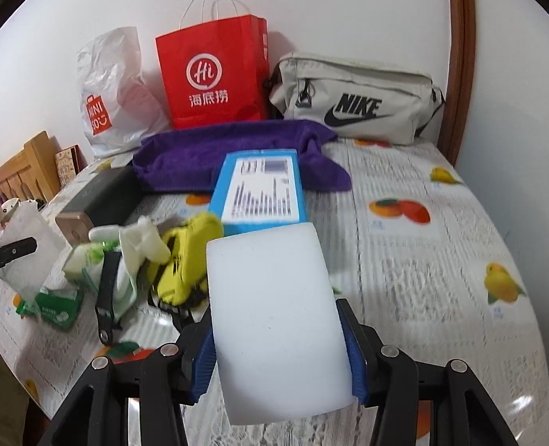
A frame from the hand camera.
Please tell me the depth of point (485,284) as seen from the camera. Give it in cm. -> 18.4
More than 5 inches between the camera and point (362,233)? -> Yes.
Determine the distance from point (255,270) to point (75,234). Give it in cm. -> 28.9
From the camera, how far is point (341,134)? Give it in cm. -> 46.9
